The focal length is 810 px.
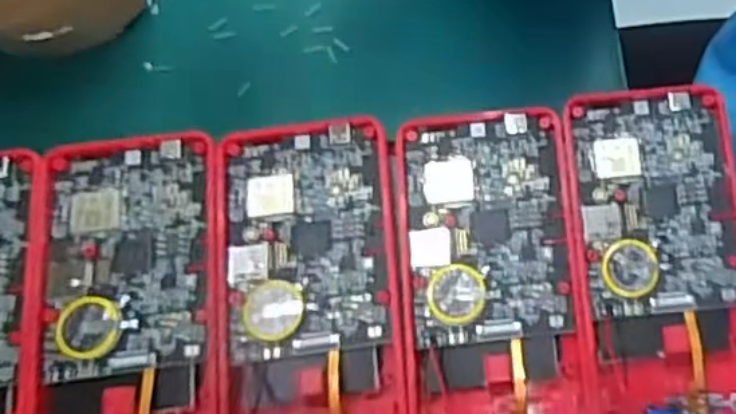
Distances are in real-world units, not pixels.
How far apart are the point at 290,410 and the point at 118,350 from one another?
2.46 inches

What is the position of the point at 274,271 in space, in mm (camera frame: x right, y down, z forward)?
(-31, 22, 308)

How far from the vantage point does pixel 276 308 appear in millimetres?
304

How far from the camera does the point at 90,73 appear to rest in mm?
389

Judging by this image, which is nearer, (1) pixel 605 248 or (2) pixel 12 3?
(1) pixel 605 248

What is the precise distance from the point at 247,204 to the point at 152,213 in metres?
0.04

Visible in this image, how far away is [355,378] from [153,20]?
188mm

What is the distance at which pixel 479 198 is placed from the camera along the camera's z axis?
0.979 ft

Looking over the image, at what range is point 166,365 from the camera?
1.019 feet

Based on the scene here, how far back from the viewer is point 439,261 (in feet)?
0.97

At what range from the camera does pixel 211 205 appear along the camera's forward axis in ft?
1.05

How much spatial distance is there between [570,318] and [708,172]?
7.5 cm

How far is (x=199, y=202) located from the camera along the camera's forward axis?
322 millimetres

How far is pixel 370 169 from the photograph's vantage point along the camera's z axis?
310 millimetres

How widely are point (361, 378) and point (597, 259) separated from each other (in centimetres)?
9.3

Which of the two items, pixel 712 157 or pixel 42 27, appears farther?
pixel 42 27

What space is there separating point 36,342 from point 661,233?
0.22m

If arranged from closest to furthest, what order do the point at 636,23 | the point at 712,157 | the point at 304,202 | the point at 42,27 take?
the point at 712,157 → the point at 304,202 → the point at 42,27 → the point at 636,23

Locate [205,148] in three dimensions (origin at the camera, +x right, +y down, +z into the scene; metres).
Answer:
(-0.058, -0.023, 0.324)

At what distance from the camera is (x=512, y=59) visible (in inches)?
14.64

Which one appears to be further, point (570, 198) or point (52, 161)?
point (52, 161)

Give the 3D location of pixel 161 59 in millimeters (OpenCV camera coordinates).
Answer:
(-87, -66, 380)

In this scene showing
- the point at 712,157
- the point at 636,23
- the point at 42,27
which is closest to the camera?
the point at 712,157
